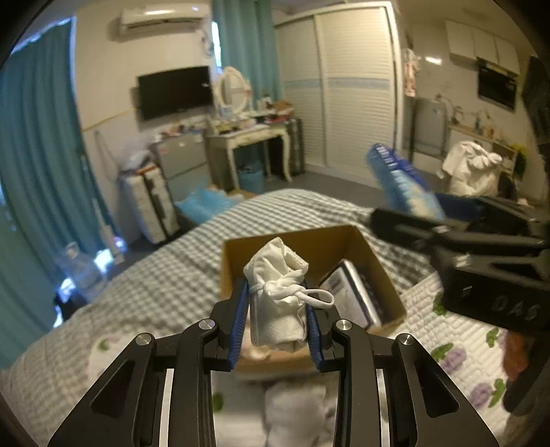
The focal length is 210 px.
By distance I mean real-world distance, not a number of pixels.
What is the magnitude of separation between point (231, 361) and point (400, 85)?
7.253 ft

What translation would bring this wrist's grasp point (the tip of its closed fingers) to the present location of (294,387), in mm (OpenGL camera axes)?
(24, -139, -60)

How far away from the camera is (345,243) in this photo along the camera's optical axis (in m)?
0.35

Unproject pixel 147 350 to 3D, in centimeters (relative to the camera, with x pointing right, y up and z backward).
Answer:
(-4.4, -4.2, -5.6)

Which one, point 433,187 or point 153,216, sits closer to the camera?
point 153,216

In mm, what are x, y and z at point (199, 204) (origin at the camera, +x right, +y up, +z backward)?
(-499, 188, -1383)

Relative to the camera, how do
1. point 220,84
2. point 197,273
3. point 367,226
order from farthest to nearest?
point 220,84 → point 367,226 → point 197,273

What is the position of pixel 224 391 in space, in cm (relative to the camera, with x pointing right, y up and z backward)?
(-6.5, -21.5, -22.0)

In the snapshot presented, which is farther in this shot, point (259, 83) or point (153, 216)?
point (259, 83)

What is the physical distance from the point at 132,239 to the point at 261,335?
207.4 cm

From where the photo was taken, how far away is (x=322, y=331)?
0.07 metres

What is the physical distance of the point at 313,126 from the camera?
2260mm

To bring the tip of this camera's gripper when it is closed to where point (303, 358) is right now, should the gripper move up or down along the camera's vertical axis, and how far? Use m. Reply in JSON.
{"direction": "down", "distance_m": 0.087}

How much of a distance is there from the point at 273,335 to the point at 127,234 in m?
2.06

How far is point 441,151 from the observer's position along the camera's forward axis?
2103 millimetres

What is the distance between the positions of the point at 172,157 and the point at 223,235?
49.36 inches

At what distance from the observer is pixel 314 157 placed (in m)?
2.49

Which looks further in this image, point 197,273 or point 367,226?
point 367,226

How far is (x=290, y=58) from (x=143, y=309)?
276.4 centimetres

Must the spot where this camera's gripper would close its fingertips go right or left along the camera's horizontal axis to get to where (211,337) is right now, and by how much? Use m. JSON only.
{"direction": "left", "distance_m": 0.023}

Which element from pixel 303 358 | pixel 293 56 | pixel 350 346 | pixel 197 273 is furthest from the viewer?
pixel 293 56

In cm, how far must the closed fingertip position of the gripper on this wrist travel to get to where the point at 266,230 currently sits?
35.9

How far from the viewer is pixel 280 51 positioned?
1.92 metres

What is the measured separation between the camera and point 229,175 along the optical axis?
190.4 centimetres

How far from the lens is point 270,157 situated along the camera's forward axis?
94.90 inches

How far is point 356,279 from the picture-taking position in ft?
0.88

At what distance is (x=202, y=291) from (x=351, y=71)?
2258 mm
